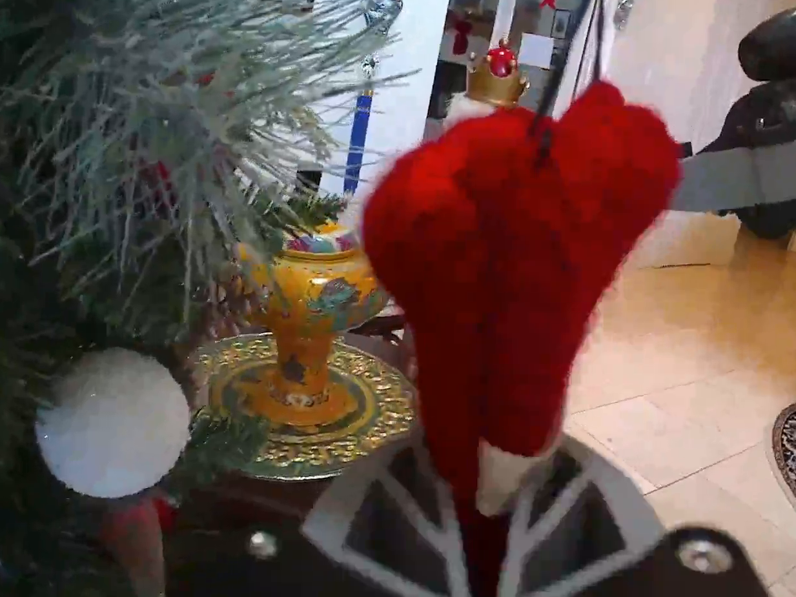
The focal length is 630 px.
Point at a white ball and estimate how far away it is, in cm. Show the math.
Pixel: (112, 430)
Endpoints: (75, 490), (154, 359)
Size in the image = sqrt((154 - 75)**2 + (490 - 359)**2) = 153 px
True size ~ 6.7 cm
Depth = focal length * true size / size in the image = 630 * 6.7 / 153 = 27.6 cm
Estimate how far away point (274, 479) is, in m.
0.496
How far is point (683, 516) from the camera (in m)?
1.692
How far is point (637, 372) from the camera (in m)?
2.549
